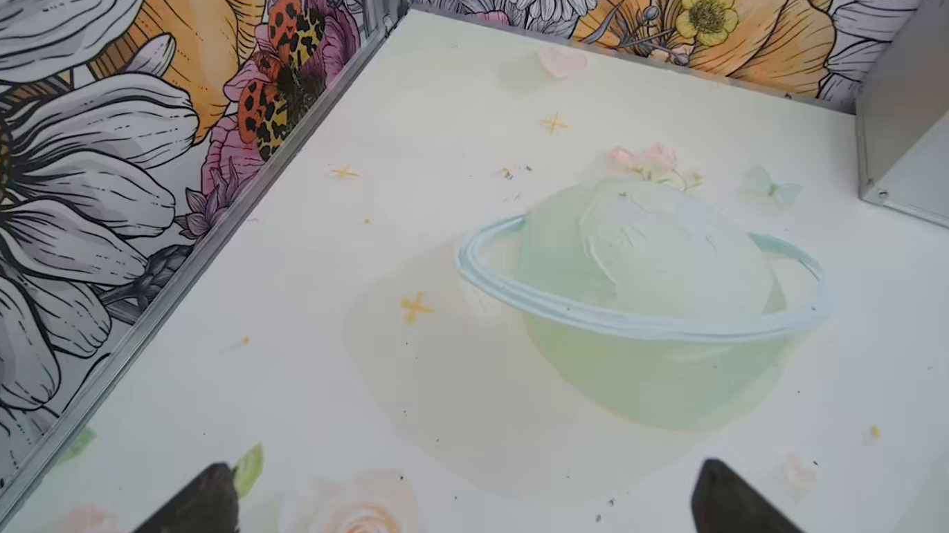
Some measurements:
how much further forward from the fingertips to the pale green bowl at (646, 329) 192mm from the fingertips.
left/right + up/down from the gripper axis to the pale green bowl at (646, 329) It's 117mm to the right and 111mm down in the gripper's frame.
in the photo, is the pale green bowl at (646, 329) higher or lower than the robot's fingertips The pale green bowl at (646, 329) is higher in the photo.
